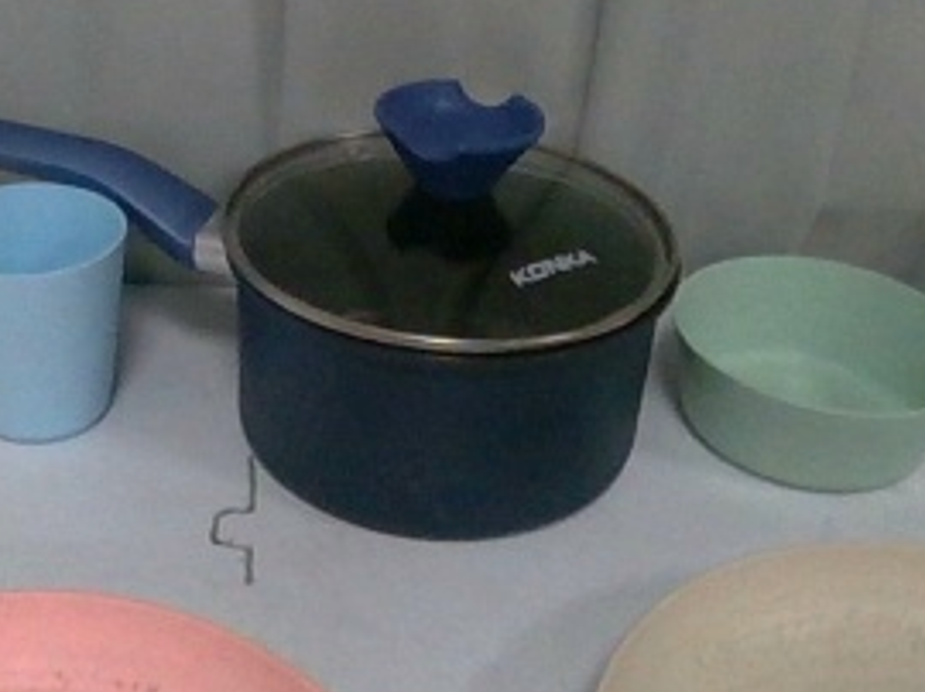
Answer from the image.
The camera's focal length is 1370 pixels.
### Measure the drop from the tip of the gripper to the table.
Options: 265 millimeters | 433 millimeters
265 millimeters

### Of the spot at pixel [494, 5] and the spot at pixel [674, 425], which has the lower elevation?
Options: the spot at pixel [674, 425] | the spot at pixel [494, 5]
the spot at pixel [674, 425]

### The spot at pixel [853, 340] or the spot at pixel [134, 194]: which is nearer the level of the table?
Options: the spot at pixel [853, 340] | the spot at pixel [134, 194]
the spot at pixel [853, 340]

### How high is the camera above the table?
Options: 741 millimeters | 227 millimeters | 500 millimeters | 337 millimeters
337 millimeters

